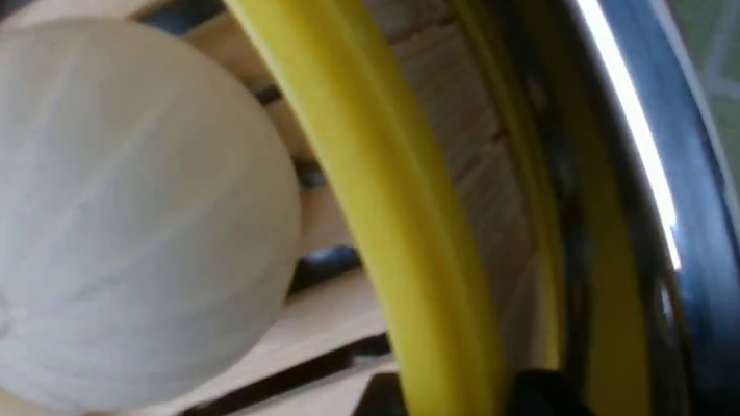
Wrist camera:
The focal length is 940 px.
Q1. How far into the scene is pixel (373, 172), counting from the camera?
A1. 8.5 centimeters.

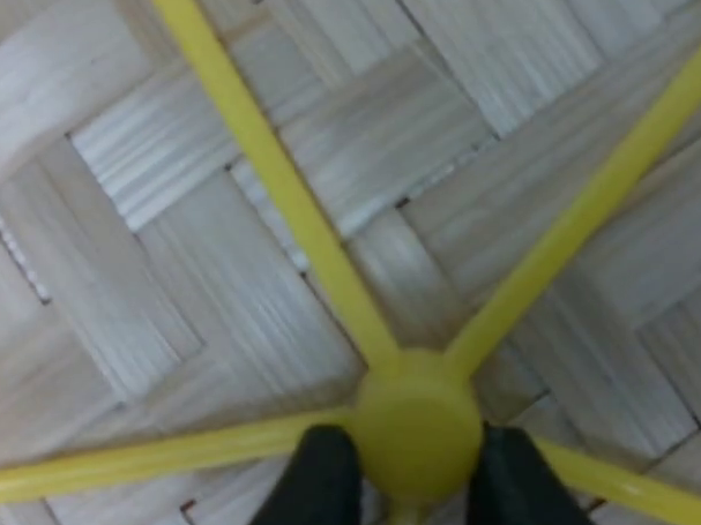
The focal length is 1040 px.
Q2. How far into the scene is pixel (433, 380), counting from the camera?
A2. 12.3 centimeters.

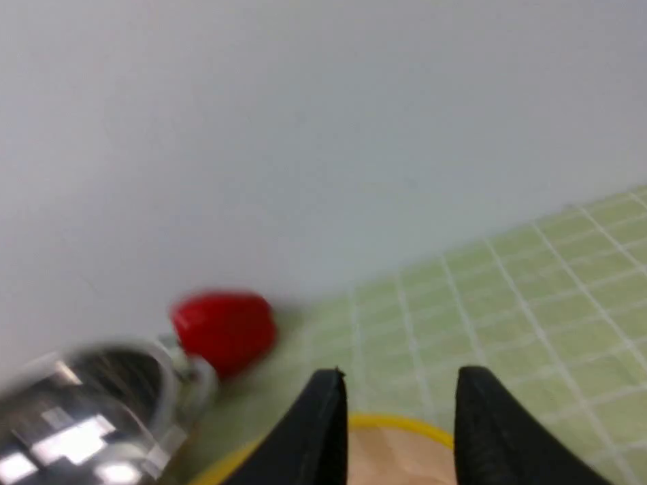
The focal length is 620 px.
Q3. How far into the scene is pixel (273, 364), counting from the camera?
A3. 55.1 centimeters.

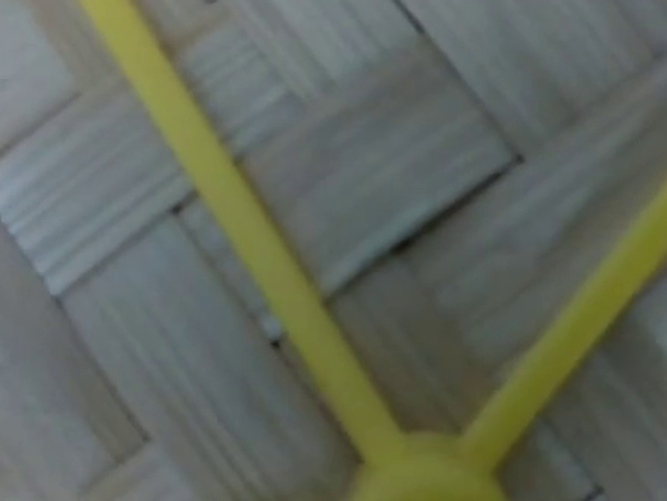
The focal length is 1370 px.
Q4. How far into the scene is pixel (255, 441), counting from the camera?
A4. 13.8 centimeters.

